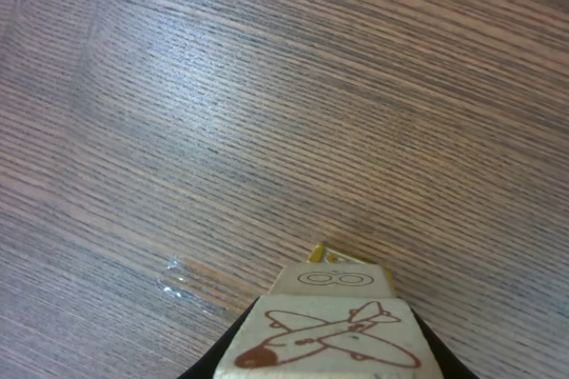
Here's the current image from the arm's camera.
Q: Find: distance between gripper tips and the pale wooden cube at pixel (x=307, y=336).
Options: 3.6 cm | 2.3 cm
A: 3.6 cm
